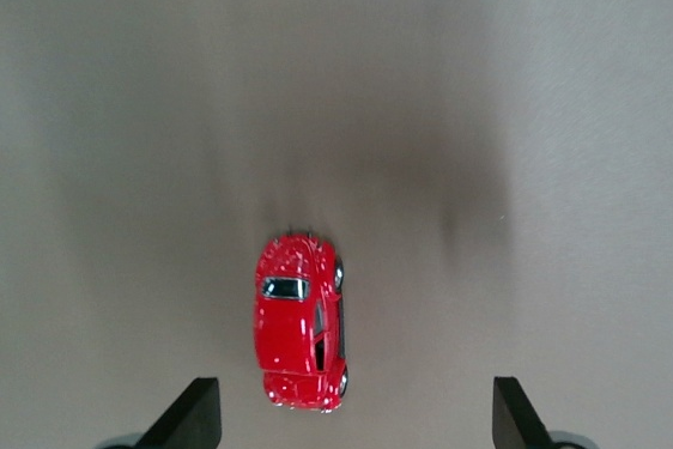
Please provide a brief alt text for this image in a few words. Toy car on a plain surface below a gripper
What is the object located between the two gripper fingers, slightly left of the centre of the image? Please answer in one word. Car
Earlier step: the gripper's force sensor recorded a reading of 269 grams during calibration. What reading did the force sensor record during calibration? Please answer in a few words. 269 grams
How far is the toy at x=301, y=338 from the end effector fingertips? 0.038 m.
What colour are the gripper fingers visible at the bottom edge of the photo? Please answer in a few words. Black or dark grey
